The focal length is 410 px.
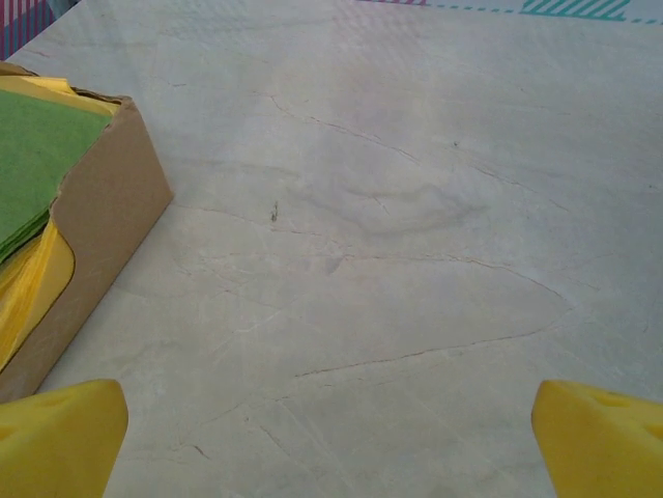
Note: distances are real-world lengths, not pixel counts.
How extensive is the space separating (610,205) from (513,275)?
0.252 ft

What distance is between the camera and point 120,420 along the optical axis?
92 mm

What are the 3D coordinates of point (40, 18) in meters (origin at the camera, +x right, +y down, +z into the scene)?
(-0.269, -0.219, 0.380)

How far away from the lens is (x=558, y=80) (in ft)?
0.923

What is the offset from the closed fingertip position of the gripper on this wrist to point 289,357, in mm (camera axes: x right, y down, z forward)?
(-15, 6, 63)

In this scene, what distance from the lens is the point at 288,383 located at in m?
0.149

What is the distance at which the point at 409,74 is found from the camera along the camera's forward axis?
0.930 ft

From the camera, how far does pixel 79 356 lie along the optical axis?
15.4cm

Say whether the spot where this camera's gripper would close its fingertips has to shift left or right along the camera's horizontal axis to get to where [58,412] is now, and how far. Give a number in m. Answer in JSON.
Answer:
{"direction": "left", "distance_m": 0.050}

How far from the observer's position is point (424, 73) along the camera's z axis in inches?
11.21

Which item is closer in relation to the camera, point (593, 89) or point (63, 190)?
point (63, 190)

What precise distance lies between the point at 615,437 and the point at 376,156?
0.183m

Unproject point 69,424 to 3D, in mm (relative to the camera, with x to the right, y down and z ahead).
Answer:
(-48, 32, 75)

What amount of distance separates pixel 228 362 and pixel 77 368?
57 millimetres

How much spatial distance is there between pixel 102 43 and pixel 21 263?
25.4 cm

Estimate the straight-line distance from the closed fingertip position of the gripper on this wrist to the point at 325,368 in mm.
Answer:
61

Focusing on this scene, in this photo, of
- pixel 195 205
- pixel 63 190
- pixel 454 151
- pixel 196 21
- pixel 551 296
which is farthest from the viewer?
pixel 196 21

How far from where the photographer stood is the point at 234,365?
6.04 inches

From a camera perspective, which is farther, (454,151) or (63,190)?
(454,151)

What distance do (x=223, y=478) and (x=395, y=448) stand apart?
57 millimetres

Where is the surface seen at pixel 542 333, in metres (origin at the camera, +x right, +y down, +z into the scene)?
(0.088, 0.034, 0.163)

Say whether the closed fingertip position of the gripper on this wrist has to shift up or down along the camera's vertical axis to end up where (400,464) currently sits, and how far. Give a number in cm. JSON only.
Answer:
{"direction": "down", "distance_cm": 3.5}

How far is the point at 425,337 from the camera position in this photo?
161mm

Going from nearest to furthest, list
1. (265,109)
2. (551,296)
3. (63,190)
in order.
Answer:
(63,190) → (551,296) → (265,109)

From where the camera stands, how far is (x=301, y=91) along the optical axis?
26.8 cm

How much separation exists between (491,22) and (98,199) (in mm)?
336

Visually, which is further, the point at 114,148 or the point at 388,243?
the point at 388,243
